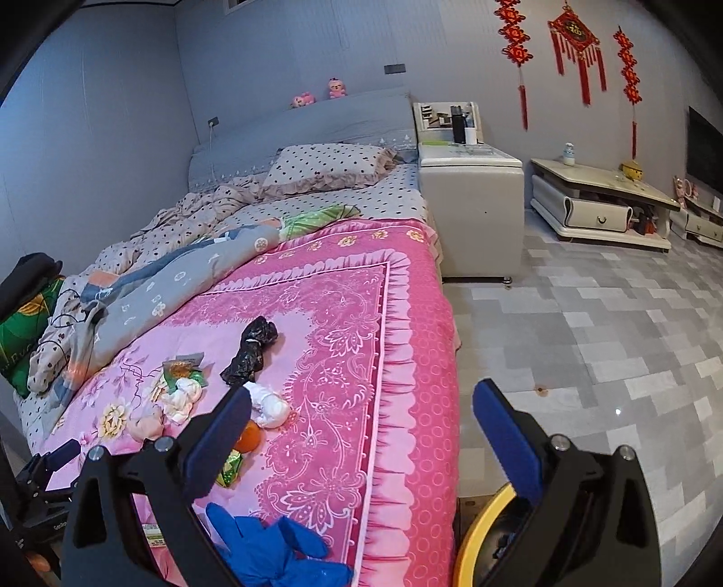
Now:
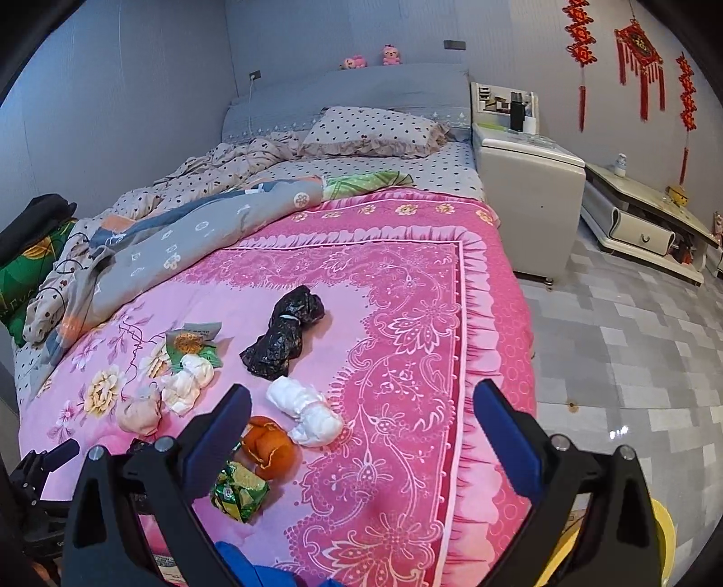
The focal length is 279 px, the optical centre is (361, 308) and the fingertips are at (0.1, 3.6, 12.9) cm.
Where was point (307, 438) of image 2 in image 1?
[266, 420]
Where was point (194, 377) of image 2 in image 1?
[187, 393]
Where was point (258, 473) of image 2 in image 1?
[235, 448]
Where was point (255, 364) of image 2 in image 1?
[230, 378]
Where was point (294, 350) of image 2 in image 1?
[257, 363]
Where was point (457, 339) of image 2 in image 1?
[377, 340]
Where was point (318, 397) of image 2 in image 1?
[273, 392]
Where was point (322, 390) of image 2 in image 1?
[278, 388]
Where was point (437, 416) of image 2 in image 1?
[359, 396]
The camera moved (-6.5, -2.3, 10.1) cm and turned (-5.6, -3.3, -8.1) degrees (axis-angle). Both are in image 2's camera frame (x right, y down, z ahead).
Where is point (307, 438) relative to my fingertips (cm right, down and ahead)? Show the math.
Match in image 1: (266, 420)
Lens distortion: noticeable, but triangulation still works here
With the camera's turn undone = (266, 420) rotated by (5.6, 3.3, 8.1) degrees = (274, 375)
Parallax in y = 375 - 438 = -63 px
Pixels from centre = 375 - 308 = 67 px
Depth = (focal length · move down - pixels from centre · move ahead) / parallax = (279 · (-2.3) - 67 · 10.1) / (-63) = (-641.7 - 676.7) / (-63) = -1318.4 / (-63) = 20.9 cm
Right of the camera ≈ -4.5 cm
Down from the camera ≈ 10.8 cm
From the fingertips = (right, down, depth) - fingertips = (-4.5, 10.8, 20.9) - (0.1, 3.6, 12.9) = (-4.6, 7.2, 8.0) cm
Between the fingers? no
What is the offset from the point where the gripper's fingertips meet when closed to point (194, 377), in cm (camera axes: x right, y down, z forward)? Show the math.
Match in image 1: (187, 393)
Lens distortion: too large to triangulate
Estimated depth ≈ 28.4 cm
Right of the camera ≈ -20.1 cm
Down from the camera ≈ 8.3 cm
From the fingertips = (right, down, depth) - fingertips = (-20.1, 8.3, 28.4) - (0.1, 3.6, 12.9) = (-20.2, 4.7, 15.5) cm
Between the fingers? no
